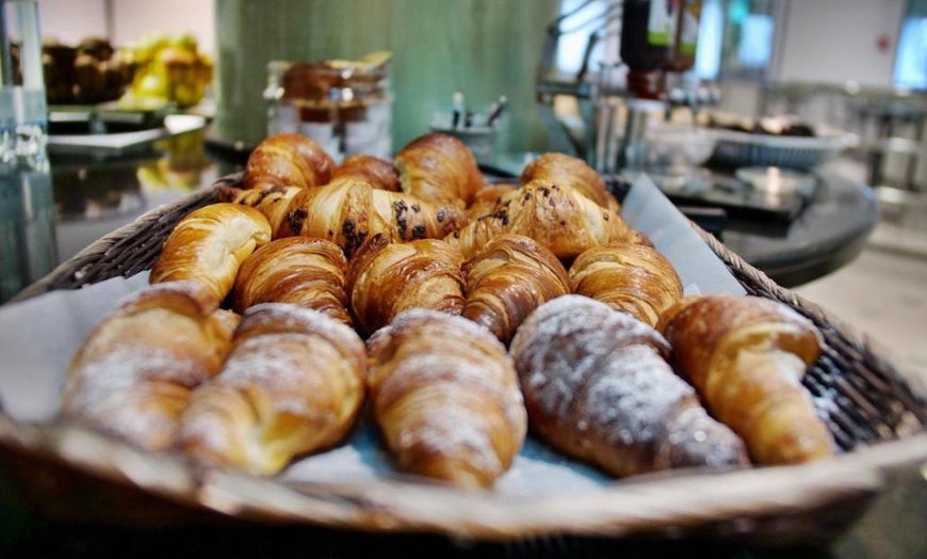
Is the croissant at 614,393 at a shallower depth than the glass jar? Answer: yes
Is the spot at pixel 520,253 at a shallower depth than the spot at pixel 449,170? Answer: yes
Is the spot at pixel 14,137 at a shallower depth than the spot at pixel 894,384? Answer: no
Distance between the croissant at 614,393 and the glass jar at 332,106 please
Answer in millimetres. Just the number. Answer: 483
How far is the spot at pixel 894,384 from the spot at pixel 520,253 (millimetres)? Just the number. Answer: 209
